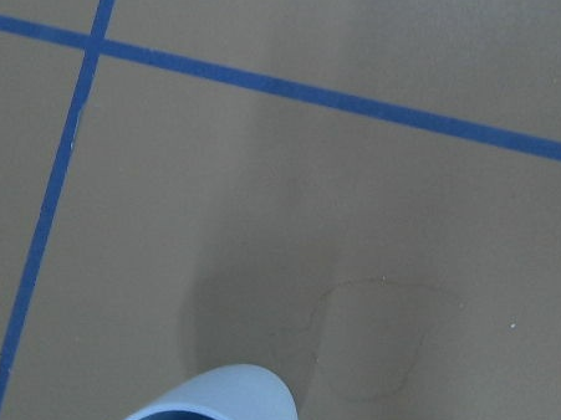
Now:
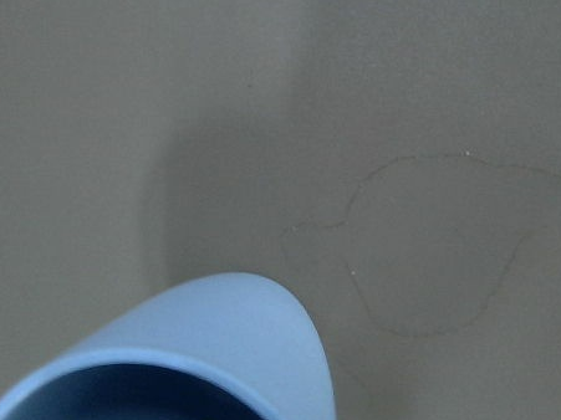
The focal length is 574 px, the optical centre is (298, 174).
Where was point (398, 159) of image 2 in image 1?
[341, 283]
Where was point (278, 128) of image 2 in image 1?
[264, 267]
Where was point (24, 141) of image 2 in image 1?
[105, 283]
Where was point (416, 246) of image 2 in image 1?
[356, 340]
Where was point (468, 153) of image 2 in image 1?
[384, 277]
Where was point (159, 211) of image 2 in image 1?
[191, 325]
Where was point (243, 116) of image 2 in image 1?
[241, 260]
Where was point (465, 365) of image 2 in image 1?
out of view
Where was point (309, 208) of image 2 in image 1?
[286, 318]
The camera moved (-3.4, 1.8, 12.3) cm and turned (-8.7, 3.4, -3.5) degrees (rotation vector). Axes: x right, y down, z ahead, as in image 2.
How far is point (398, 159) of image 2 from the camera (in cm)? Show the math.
In image 1: (341, 283)
Lens distortion: small
Without the rotation = (341, 283) rotated by (8.7, -3.4, 3.5) degrees = (302, 196)
Parallax in x = 302 - 398 = -96 px
Pixels from centre = 302 - 298 = 4 px
Depth = (focal length · move right - pixels from centre · move ahead) / parallax = (574 · (-3.4) - 4 · 12.3) / (-96) = (-1951.6 - 49.2) / (-96) = -2000.8 / (-96) = 20.8 cm
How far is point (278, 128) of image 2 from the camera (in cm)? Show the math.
In image 1: (264, 267)
Lens distortion: small
Without the rotation = (264, 267) rotated by (8.7, -3.4, 3.5) degrees = (227, 176)
Parallax in x = 227 - 278 = -51 px
Pixels from centre = 227 - 298 = -71 px
Depth = (focal length · move right - pixels from centre · move ahead) / parallax = (574 · (-3.4) - (-71) · 12.3) / (-51) = (-1951.6 - (-873.3)) / (-51) = -1078.3 / (-51) = 21.1 cm
